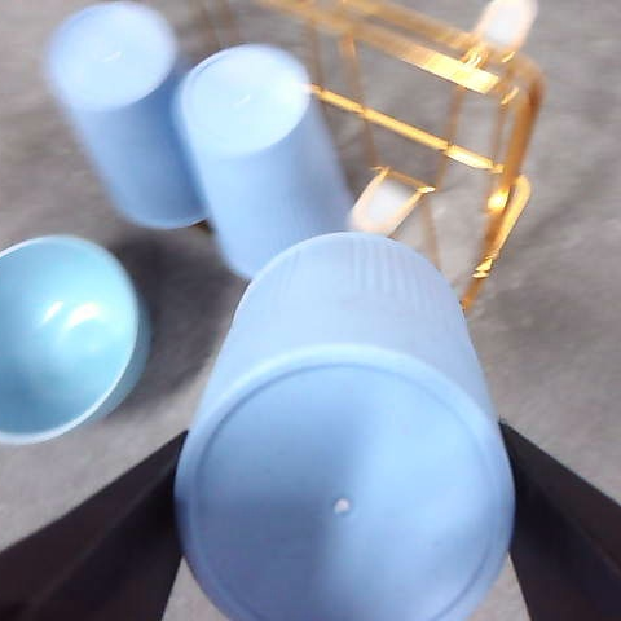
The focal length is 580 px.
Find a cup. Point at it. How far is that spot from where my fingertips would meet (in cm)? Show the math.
Where the fingertips would meet: at (347, 448), depth ≈ 12.3 cm
Cup: at (346, 485), depth ≈ 9.4 cm
Ahead = object depth - fingertip depth = 9.4 - 12.3 = -2.9 cm
Right of the fingertips ≈ 0.0 cm
Down from the fingertips ≈ -0.1 cm
Distance = √(ahead² + right² + down²) = √((-2.9)² + 0.0² + (-0.1)²) = 2.9 cm
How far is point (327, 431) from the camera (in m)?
0.092
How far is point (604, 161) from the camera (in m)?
0.370
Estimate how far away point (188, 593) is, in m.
0.332
